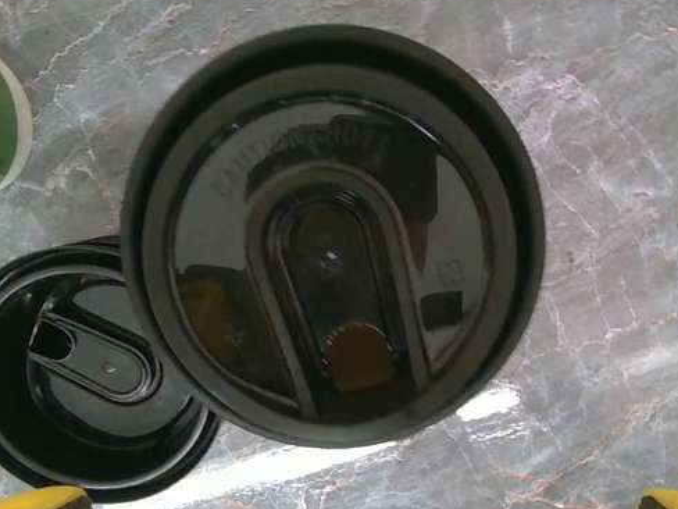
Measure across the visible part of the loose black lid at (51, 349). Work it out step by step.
True span: about 8.7 cm
Edge pixels: (5, 266), (135, 498)
Span in pixels = sqrt((135 - 5)^2 + (498 - 266)^2) = 266 px
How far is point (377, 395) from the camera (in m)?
0.113
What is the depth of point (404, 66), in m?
0.101
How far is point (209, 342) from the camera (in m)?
0.112
